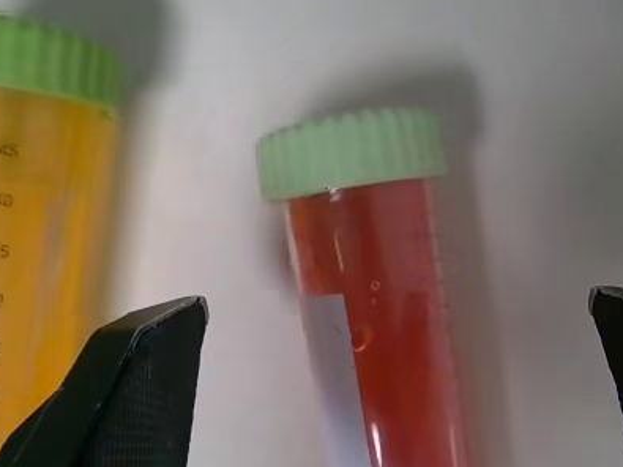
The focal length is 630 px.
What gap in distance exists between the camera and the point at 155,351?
8.1 centimetres

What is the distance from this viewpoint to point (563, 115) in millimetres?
129

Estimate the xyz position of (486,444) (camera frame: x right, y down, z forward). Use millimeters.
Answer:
(39, 47, 134)

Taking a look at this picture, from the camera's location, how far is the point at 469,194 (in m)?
0.13

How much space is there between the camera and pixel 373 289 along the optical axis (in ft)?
0.36

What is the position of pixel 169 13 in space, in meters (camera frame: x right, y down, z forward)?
(-0.029, -0.045, 0.135)

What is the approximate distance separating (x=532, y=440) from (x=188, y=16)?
0.383ft

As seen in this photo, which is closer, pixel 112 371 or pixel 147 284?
pixel 112 371

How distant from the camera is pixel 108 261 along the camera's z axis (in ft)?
0.45

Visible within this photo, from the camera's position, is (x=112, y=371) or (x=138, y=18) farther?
(x=138, y=18)

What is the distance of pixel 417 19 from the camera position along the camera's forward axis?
0.13 meters

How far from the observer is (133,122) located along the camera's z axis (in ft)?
0.45

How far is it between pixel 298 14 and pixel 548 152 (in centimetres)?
5.9

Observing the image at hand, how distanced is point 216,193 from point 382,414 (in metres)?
0.06

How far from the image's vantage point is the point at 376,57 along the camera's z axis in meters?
0.13

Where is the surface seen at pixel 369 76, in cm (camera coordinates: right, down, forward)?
(1.2, -3.2, 13.1)

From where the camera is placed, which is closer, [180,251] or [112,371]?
[112,371]

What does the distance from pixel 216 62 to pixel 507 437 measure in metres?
0.10

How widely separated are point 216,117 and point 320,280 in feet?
0.15

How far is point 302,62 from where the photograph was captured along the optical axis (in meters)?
0.13

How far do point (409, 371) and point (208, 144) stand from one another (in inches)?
2.51
